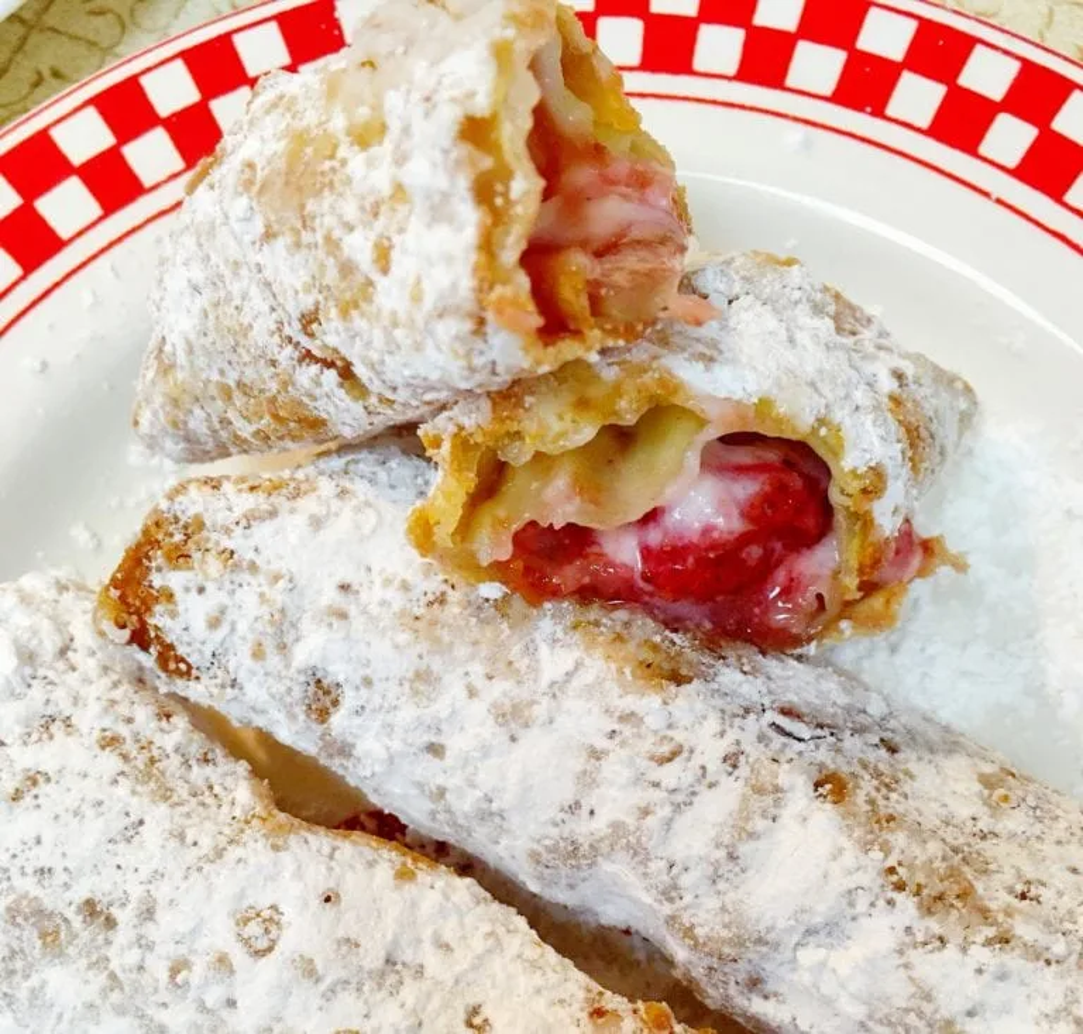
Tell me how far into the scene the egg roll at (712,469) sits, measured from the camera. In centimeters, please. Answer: 23.1
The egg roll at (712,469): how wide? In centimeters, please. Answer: 4.4
